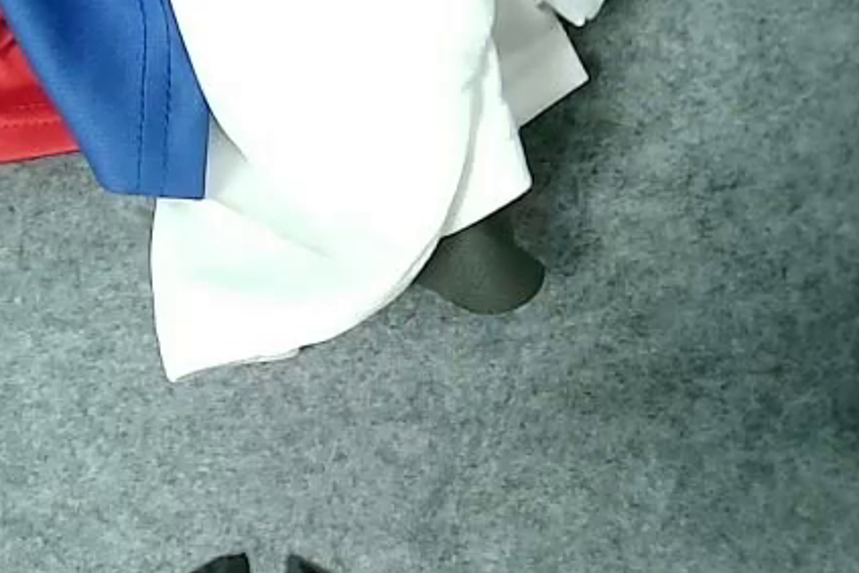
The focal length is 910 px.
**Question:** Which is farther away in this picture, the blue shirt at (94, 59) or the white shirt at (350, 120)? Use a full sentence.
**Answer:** Given the blue shirt at (94, 59) and the white shirt at (350, 120), the farther one from the lens is the blue shirt.

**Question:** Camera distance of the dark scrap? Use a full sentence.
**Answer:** The dark scrap is at a depth of 18.9 centimetres.

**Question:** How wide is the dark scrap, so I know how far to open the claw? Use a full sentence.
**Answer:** In reality, the dark scrap is 2.1 centimetres wide.

